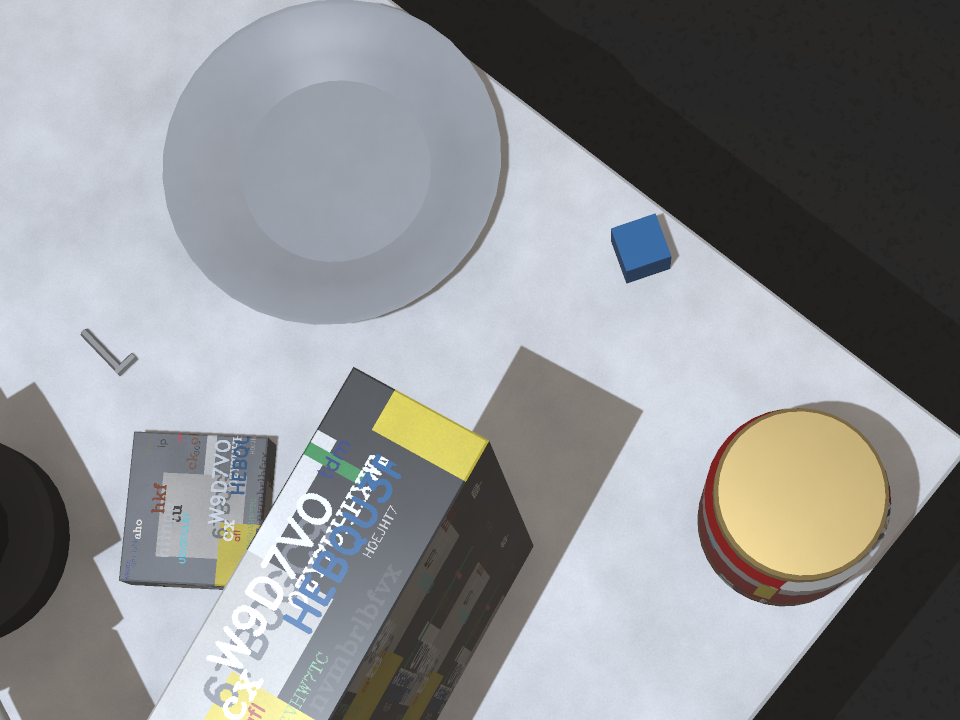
Of pixel (331, 682) and the hex key at pixel (108, 354), the one in front from the camera's view is pixel (331, 682).
The distance from the camera to the jar at pixel (793, 506) is 82.1 centimeters.
Of the box at pixel (193, 507) and pixel (947, 45), the one in front from the camera's view is the box at pixel (193, 507).
Relative to the camera, the plate at pixel (331, 162) sits at a depth of 98.8 centimeters.
